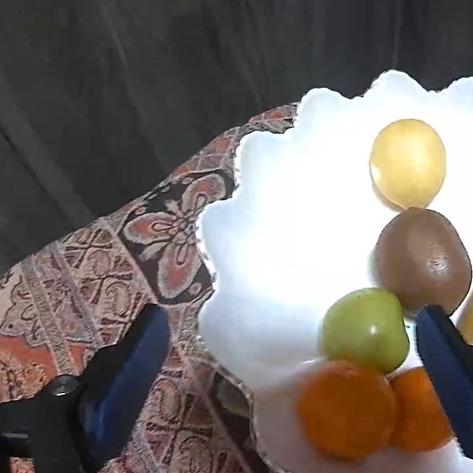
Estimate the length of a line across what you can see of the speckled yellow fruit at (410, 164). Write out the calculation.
True span ≈ 5.3 cm
Edges: (369, 164), (446, 164)
Apparent span = 446 − 369 = 77 px
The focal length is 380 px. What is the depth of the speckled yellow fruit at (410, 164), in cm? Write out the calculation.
Depth = focal length × true span ÷ apparent span = 380 × 5.3 ÷ 77 = 26.2 cm
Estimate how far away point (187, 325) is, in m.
0.23
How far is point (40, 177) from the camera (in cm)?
28.3
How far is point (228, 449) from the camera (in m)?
0.18
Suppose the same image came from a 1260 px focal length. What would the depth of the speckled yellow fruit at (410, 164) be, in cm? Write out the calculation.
Depth = focal length × true span ÷ apparent span = 1260 × 5.3 ÷ 77 = 86.7 cm
